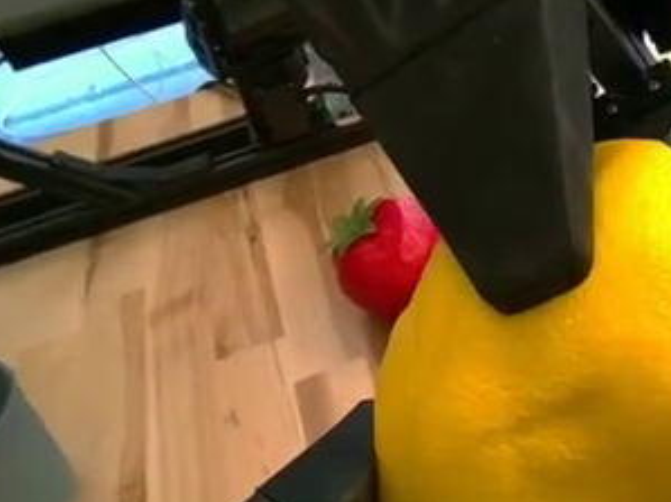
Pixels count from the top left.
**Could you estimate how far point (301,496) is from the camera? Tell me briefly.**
Point (301,496) is at a depth of 7.3 centimetres.

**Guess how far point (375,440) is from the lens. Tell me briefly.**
Looking through the camera, point (375,440) is about 8.5 centimetres away.

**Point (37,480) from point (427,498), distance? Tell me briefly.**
The estimated distance from point (427,498) to point (37,480) is 35.7 centimetres.

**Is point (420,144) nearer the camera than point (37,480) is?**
Yes.

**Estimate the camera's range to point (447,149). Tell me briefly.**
The scene depth at point (447,149) is 8.0 centimetres.

